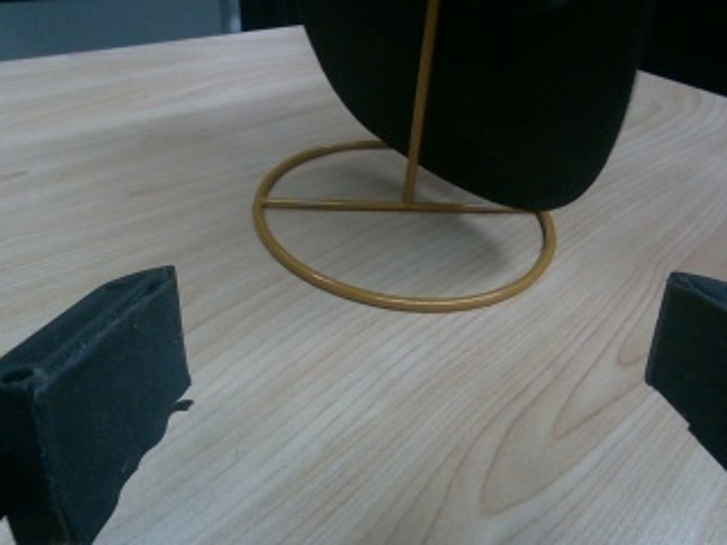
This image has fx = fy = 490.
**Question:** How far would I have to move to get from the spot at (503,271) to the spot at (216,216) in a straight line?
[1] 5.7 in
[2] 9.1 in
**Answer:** [1]

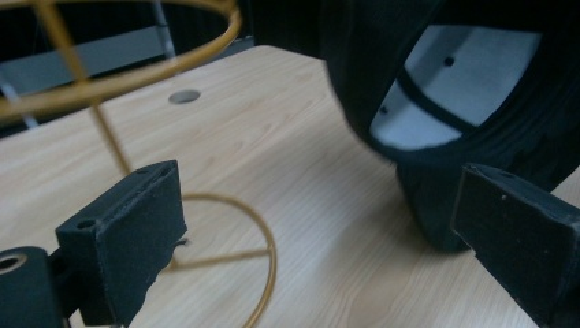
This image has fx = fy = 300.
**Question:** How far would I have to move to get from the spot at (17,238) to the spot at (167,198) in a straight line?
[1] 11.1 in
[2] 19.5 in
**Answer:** [1]

